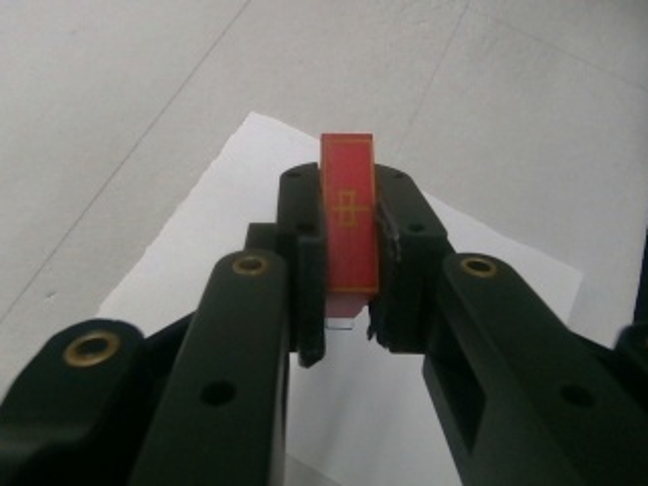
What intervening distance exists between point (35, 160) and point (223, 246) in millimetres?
78

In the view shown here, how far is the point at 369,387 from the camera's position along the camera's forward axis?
0.481 ft

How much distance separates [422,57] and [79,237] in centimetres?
16.4

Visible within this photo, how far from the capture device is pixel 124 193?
0.522ft

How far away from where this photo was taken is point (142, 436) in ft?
0.21

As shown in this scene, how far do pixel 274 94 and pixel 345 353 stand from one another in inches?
4.31

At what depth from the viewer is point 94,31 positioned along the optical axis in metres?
0.18

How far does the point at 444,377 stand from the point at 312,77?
148 mm

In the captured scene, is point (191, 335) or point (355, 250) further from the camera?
point (355, 250)

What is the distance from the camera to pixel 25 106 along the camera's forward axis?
0.546ft

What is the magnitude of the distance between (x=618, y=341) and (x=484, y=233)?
0.11 metres

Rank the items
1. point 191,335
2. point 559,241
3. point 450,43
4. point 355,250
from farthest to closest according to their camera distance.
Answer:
point 450,43
point 559,241
point 355,250
point 191,335

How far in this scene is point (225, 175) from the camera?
0.17m

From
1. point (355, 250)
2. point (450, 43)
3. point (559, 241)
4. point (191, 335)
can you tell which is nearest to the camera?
point (191, 335)

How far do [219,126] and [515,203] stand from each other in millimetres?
124

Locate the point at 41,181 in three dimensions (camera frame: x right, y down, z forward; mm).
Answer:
(-103, -23, 156)

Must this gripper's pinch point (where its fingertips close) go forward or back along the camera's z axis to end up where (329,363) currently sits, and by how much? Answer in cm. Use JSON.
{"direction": "forward", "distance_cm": 4.0}

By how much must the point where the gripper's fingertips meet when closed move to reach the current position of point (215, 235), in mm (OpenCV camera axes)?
(-40, 2, 50)

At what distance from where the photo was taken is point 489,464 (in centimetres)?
6.4

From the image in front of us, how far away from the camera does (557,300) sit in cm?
16.8

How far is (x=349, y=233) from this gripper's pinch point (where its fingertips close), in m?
0.009

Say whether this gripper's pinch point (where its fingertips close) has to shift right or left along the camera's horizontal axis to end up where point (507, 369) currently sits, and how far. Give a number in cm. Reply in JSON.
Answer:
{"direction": "right", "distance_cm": 2.3}

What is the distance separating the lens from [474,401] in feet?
0.25

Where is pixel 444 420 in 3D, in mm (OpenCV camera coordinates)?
(22, 32, 81)

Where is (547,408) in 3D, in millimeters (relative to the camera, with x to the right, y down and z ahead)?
(26, 19, 52)

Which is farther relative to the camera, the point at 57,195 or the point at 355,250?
the point at 57,195

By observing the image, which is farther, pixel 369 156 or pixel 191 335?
pixel 369 156
